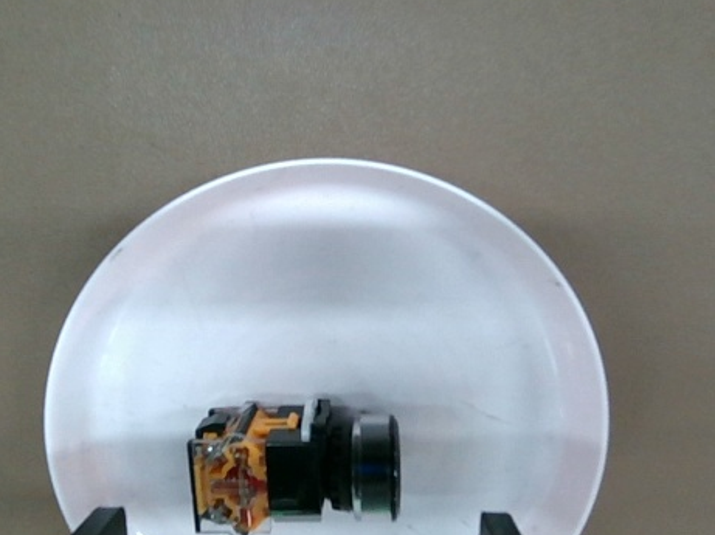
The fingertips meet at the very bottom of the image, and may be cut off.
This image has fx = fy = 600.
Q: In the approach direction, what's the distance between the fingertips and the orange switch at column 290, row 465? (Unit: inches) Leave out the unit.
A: 1.0
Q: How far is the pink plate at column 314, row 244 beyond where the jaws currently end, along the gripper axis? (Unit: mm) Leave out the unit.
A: 43
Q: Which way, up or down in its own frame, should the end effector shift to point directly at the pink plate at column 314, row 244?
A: up
